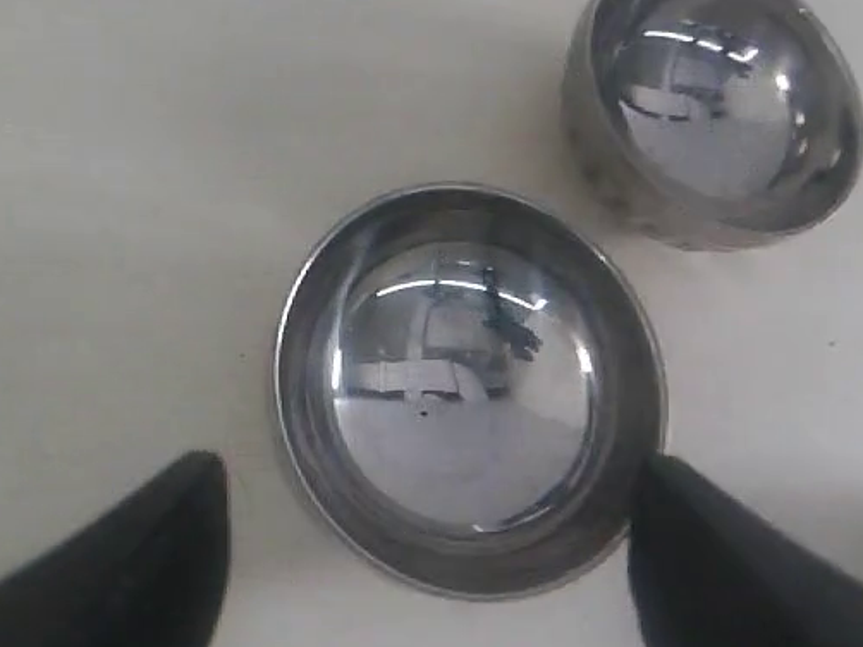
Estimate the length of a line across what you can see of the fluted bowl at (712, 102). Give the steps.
True size ≈ 13.3 cm
Opposite edges: (563, 101), (860, 101)
Size in the image = 860 - 563 = 297 px
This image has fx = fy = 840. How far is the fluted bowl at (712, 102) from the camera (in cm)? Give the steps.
Distance from the camera = focal length × true size / size in the image = 840 × 13.3 / 297 = 37.6 cm
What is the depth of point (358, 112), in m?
0.368
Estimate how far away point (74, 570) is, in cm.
8.5
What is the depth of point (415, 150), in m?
0.372
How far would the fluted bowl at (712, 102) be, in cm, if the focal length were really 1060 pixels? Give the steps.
Distance from the camera = focal length × true size / size in the image = 1060 × 13.3 / 297 = 47.5 cm
